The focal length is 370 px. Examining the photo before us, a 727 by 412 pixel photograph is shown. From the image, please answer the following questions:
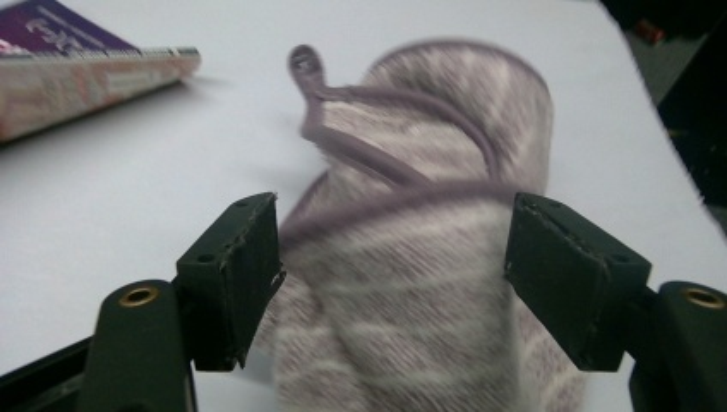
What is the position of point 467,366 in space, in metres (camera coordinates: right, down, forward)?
(0.022, 0.034, 0.079)

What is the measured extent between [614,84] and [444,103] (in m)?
0.202

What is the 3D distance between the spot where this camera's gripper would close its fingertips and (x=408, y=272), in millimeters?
32

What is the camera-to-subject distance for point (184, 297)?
67mm

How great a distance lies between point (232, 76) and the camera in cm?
25.9

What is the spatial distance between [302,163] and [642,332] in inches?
6.74

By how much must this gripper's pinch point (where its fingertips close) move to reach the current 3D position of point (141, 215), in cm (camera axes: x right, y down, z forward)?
(-11.7, -0.2, 6.8)

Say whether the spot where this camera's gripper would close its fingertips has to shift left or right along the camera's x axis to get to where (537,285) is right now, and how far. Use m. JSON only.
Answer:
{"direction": "right", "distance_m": 0.029}

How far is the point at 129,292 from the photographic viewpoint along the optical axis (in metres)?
0.063

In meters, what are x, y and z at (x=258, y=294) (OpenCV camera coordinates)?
(-0.022, 0.019, 0.079)

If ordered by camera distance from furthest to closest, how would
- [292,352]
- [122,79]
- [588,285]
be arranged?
[122,79], [292,352], [588,285]

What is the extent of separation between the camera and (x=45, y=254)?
0.165 m

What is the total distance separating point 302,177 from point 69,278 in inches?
4.42

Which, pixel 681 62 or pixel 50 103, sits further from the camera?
pixel 681 62

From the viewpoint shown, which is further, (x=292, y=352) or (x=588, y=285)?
(x=292, y=352)

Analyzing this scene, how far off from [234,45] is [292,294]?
9.96 inches

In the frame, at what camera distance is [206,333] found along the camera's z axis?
0.067 metres

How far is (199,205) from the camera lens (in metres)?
0.186

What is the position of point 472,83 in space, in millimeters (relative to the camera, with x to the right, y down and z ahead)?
(44, -49, 148)

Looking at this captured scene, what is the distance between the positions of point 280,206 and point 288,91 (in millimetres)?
100

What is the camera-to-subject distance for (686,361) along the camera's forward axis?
0.162 ft

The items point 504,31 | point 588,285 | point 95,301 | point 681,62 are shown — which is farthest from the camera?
point 681,62

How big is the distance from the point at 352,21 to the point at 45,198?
25.3 centimetres

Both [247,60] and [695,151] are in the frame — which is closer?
[247,60]

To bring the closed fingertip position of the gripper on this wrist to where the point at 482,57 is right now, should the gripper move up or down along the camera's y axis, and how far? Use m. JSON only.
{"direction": "up", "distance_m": 0.066}

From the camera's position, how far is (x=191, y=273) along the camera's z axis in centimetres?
6.6

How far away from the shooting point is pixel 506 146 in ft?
0.464
